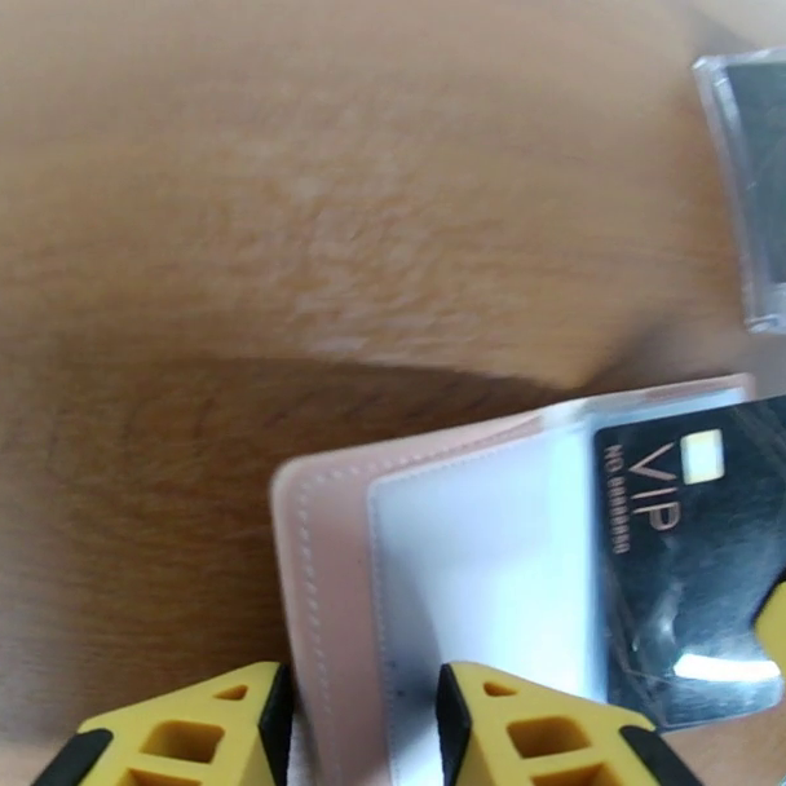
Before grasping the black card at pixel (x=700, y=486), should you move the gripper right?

yes

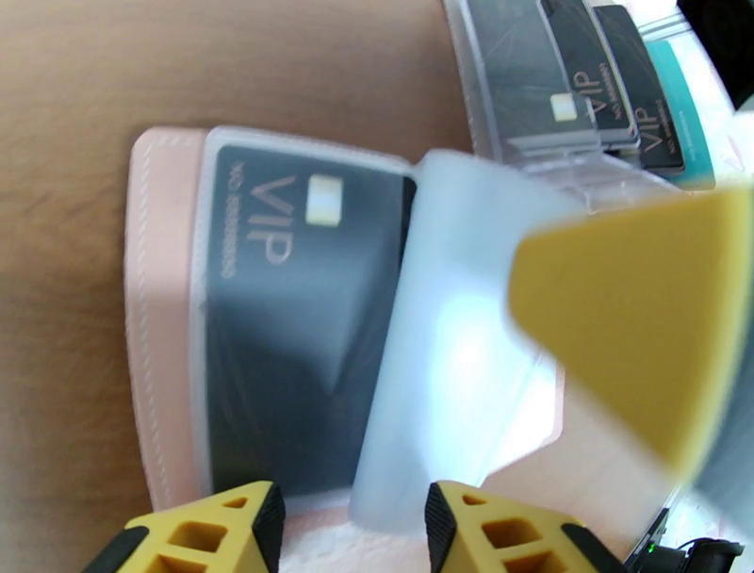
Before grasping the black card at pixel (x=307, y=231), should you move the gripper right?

no

